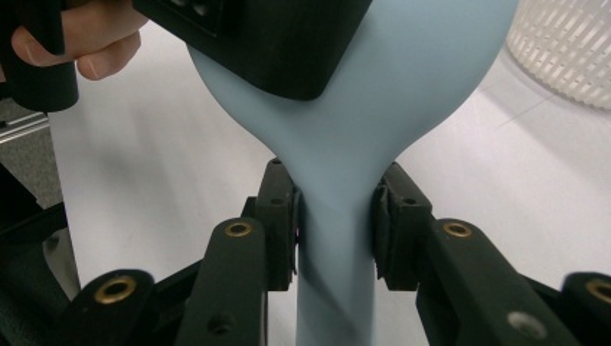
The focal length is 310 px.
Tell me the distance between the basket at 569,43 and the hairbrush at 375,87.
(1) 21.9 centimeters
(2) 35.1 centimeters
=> (1) 21.9 centimeters
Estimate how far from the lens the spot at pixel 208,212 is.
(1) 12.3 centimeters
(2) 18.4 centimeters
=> (2) 18.4 centimeters
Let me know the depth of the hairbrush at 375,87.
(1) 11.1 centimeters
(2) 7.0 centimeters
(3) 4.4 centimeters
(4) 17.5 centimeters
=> (2) 7.0 centimeters
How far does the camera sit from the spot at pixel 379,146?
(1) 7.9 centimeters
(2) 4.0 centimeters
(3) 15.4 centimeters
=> (1) 7.9 centimeters
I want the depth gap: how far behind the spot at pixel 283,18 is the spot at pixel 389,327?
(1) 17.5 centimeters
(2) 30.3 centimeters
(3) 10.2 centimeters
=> (3) 10.2 centimeters
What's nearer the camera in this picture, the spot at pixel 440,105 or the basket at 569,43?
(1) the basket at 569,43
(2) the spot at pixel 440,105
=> (2) the spot at pixel 440,105
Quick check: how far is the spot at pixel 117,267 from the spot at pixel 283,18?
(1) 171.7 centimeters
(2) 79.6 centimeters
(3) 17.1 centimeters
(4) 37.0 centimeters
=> (3) 17.1 centimeters
